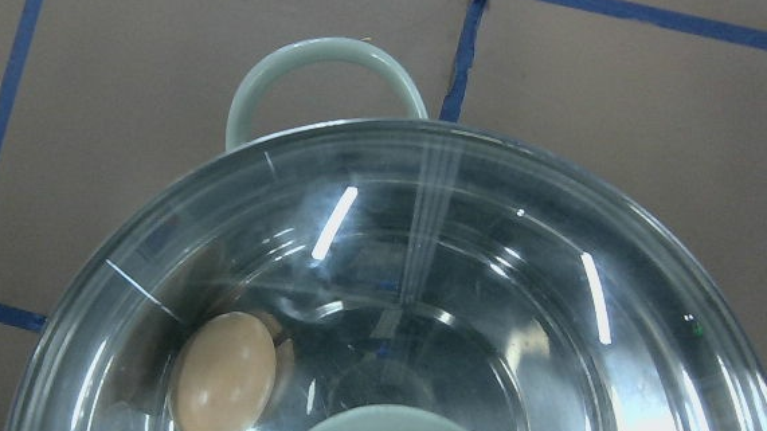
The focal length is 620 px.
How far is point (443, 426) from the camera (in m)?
0.150
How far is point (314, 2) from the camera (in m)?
0.341
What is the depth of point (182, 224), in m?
0.209
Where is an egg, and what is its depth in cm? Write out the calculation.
Location: (224, 368)
Endpoints: (174, 372), (272, 388)
Apparent span = √((272 − 174)² + (388 − 372)²) = 99 px
Physical span ≈ 4.0 cm
Distance from the camera = focal length × physical span / apparent span = 620 × 4.0 / 99 = 25.1 cm
